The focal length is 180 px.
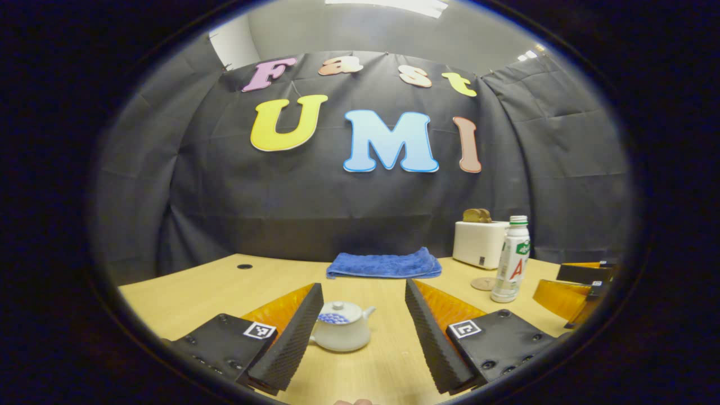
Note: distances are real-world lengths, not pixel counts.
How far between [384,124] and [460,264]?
27.91 inches

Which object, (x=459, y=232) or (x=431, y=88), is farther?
(x=431, y=88)

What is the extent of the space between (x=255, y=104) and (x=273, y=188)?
21.67 inches

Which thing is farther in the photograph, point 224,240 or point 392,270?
point 224,240

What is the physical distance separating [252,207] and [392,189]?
567mm

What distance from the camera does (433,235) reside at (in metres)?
0.678

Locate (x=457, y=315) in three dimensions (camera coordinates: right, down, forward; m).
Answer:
(0.056, 0.071, 0.075)

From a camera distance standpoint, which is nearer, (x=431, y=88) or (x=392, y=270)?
(x=392, y=270)

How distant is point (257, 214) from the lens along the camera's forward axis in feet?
2.096

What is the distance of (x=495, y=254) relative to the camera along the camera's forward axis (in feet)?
1.435

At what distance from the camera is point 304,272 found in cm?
53.9

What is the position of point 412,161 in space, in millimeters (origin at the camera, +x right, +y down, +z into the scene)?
(207, -209, 675)

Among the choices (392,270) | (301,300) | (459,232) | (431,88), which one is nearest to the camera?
(301,300)

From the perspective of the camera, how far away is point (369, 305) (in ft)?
1.092

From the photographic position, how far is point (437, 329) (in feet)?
0.215

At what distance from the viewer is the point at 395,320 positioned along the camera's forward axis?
26.6 centimetres

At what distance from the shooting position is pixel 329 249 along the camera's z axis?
2.172ft

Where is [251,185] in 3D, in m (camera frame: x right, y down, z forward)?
(-0.451, -0.105, 0.637)

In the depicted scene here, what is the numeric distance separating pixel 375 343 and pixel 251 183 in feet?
2.401

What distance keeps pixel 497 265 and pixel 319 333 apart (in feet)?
1.862

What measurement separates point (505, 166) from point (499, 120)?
35.6cm

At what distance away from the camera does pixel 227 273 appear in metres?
0.421

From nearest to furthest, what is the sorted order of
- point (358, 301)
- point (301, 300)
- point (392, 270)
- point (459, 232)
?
point (301, 300)
point (358, 301)
point (392, 270)
point (459, 232)
